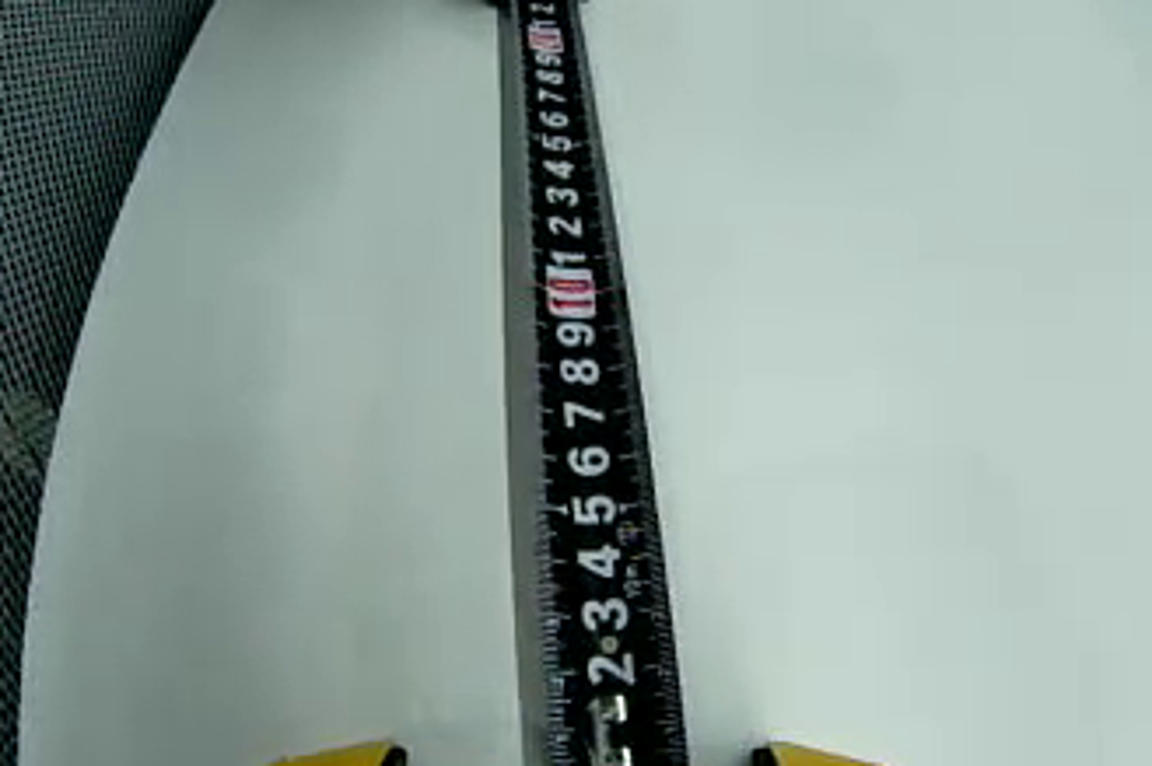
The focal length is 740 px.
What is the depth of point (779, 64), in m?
0.219
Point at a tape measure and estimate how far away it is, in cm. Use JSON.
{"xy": [614, 722], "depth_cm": 12.2}
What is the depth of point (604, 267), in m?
0.172
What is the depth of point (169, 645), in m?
0.135
